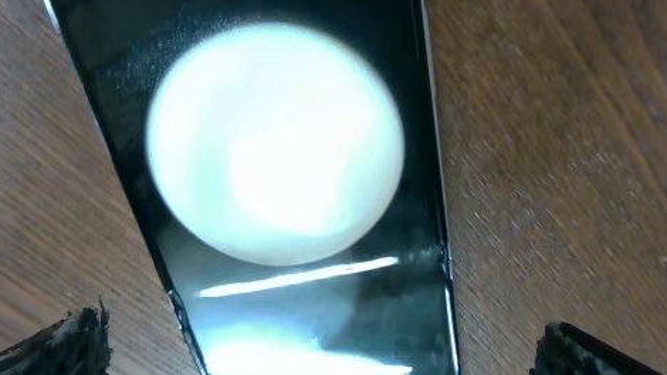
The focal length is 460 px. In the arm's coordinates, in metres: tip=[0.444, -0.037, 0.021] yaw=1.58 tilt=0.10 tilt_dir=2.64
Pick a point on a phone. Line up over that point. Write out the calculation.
Phone: pixel (322, 335)
Going straight down, the gripper lands at: (324, 275)
Gap right in the image ≈ 0.000 m
Gap up in the image ≈ -0.020 m
Image right, in the arm's axes = (cos(yaw), sin(yaw)) = (cos(1.58), sin(1.58)) = (-0.009, 1.000)
Image up, in the arm's axes = (-sin(yaw), cos(yaw)) = (-1.000, -0.009)
Move = gap right × image right + gap up × image up = 0.000 × (-0.009, 1.000) + (-0.020) × (-1.000, -0.009) = (0.020, 0.000) m
Target = tip + move = (0.444, -0.037) + (0.020, 0.000) = (0.464, -0.037) m
Length of the move = √(0.020² + 0.000²) = 0.02000 m
Lined up before moving (within 0.02 m)? 0.02000 ≥ 0.02, so no
